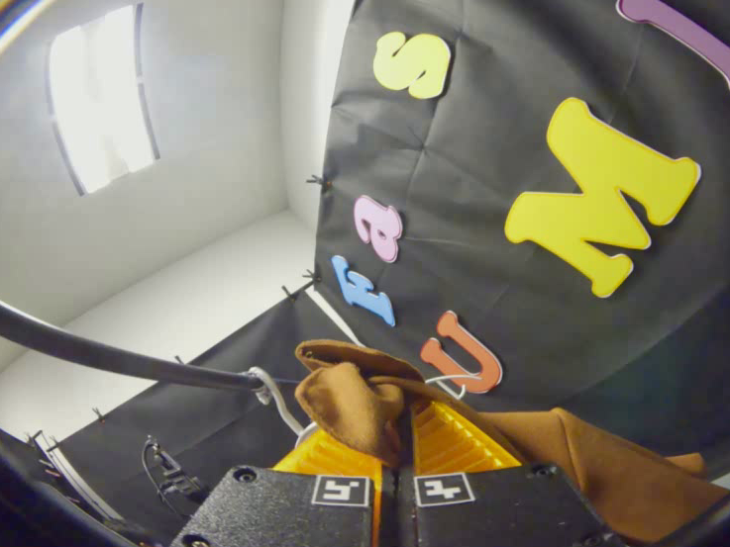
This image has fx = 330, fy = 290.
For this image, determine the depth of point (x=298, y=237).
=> 93.8 inches
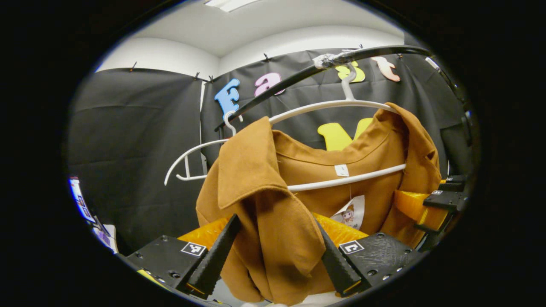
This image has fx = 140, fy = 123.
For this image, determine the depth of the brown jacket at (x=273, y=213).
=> 3.7 inches
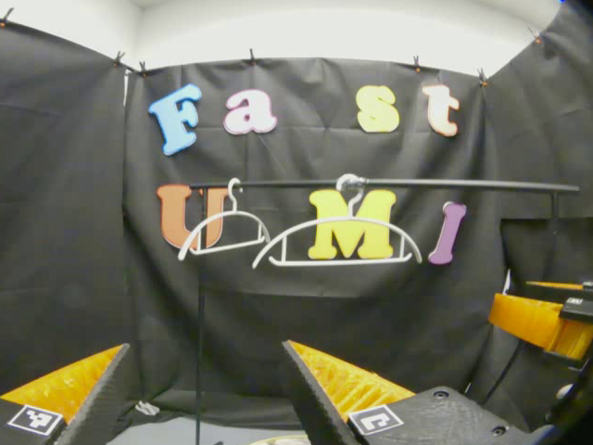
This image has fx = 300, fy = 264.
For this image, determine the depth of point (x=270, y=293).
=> 42.8 inches
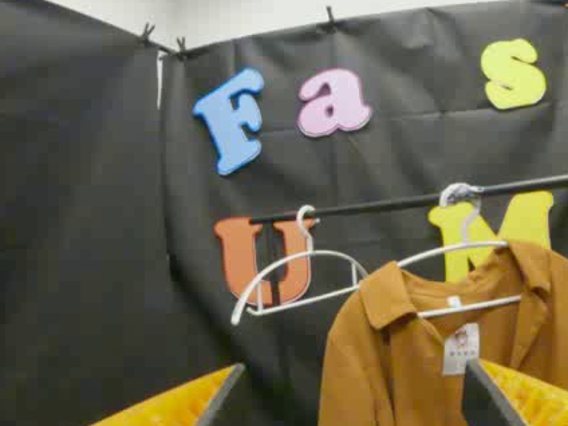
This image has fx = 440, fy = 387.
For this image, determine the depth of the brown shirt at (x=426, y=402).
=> 18.7 inches
